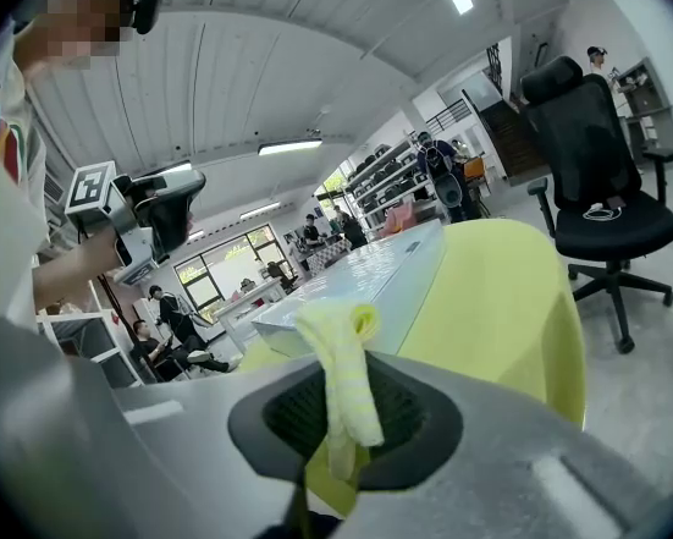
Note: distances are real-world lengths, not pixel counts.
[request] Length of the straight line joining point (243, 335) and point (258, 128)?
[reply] Just about 2.76 m.
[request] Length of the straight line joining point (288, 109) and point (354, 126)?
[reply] Just about 1.74 m.
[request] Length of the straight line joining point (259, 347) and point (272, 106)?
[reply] Just about 2.91 m.
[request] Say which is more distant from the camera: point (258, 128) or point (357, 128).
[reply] Point (357, 128) sits farther back.
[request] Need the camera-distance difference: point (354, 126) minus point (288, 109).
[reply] Point (354, 126) is 1.16 m farther back.
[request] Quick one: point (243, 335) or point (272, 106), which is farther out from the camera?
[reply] That's point (272, 106).
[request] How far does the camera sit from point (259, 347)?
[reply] Looks like 0.33 m.
